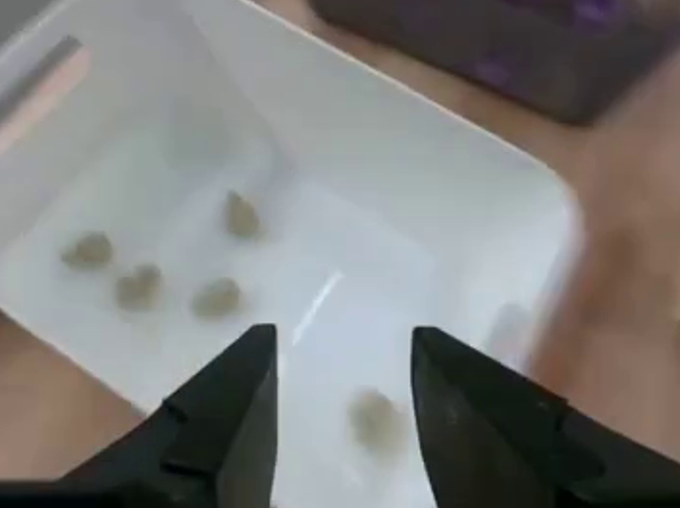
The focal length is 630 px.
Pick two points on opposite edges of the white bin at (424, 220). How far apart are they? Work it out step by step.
Physical size: about 15.1 cm
Edges: (125, 395), (361, 66)
Size in the image = sqrt((361 - 125)^2 + (395 - 66)^2) = 405 px
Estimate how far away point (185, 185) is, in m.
0.278
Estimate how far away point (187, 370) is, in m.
0.245
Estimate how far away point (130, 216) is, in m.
0.270
